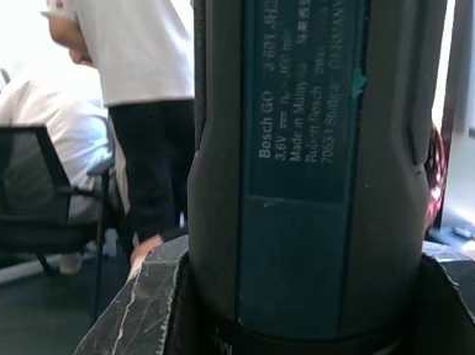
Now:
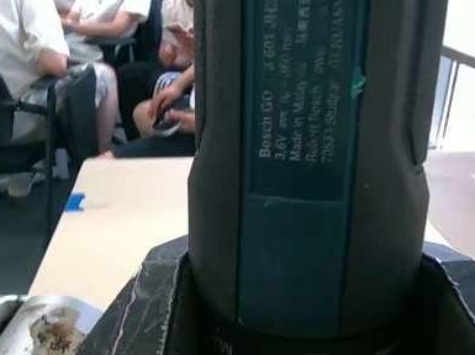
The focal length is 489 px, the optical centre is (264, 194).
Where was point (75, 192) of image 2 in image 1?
hidden
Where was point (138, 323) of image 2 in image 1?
on the gripper
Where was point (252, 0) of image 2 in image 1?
on the gripper
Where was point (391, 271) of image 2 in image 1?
on the gripper
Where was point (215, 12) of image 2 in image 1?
on the gripper
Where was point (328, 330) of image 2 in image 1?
on the gripper
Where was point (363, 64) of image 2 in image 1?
on the gripper
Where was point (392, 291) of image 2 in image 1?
on the gripper
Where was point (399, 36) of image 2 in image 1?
on the gripper
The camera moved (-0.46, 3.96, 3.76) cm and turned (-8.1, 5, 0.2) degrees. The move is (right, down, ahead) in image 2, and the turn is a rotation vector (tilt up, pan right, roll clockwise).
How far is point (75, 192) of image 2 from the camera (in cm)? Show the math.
Same point in image 1: hidden, so can't triangulate
Estimated depth: about 56.4 cm
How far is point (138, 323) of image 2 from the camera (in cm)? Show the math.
Same point in image 1: it moves with the camera, so can't triangulate
Estimated depth: about 6.4 cm
